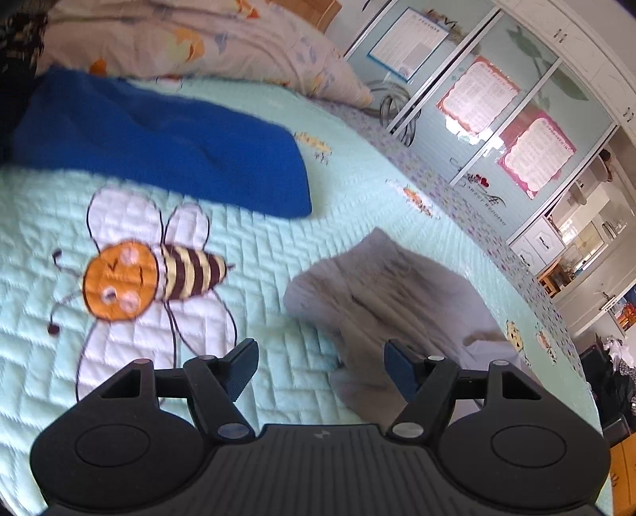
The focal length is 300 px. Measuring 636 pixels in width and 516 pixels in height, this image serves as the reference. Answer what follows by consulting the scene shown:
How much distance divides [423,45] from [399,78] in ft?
1.30

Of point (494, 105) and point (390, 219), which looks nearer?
point (390, 219)

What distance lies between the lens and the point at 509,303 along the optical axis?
2.181ft

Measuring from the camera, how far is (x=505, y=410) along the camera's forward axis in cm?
6.1

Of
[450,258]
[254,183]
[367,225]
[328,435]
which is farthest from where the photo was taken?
[450,258]

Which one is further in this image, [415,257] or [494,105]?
[494,105]

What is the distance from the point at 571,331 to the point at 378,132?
8.397 feet

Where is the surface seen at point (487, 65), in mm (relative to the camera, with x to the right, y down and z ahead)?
(1332, -1684, 1661)

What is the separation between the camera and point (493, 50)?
157.4 cm

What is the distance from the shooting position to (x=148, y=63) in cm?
35.7

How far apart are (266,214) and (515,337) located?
565 mm

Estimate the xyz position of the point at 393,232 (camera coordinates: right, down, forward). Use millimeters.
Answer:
(117, -70, 479)

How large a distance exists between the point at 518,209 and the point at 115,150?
261.7 centimetres

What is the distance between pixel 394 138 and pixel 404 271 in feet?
4.30

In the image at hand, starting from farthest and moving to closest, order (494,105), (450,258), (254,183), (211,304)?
1. (494,105)
2. (450,258)
3. (254,183)
4. (211,304)

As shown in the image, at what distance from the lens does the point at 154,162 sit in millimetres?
229

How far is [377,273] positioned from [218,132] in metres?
0.23

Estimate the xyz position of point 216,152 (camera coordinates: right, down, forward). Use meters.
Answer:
(-0.110, -0.128, 0.277)

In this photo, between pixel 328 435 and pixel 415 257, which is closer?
pixel 328 435

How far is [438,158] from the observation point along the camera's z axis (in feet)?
7.20

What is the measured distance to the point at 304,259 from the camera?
0.29 m

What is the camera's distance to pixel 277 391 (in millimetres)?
175

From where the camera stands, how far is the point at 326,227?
1.181 feet
